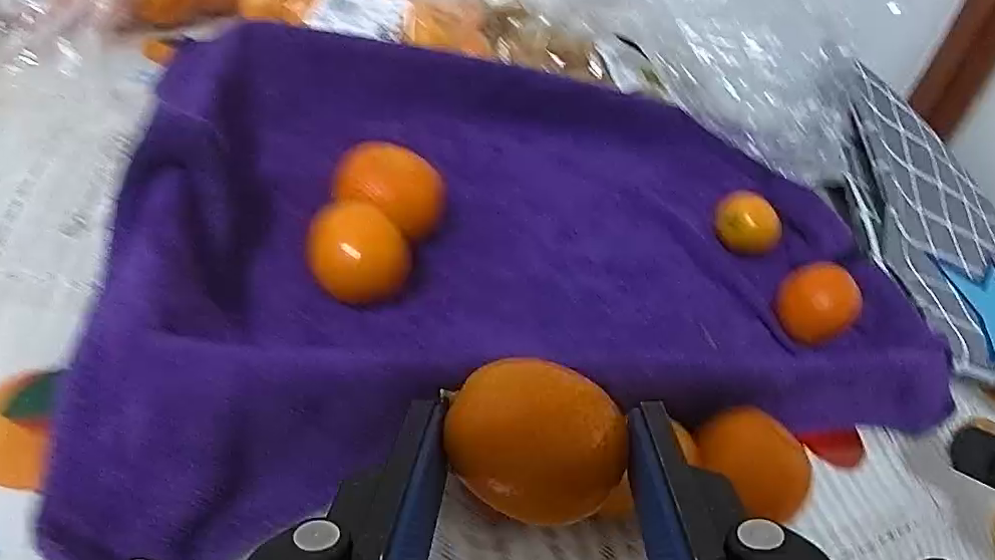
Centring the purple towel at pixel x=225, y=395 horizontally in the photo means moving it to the right.
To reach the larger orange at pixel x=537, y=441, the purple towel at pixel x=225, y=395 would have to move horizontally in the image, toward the right.
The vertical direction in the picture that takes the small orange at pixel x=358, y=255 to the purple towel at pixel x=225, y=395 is down.
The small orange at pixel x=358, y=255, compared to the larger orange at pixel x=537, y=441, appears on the left side in the image.
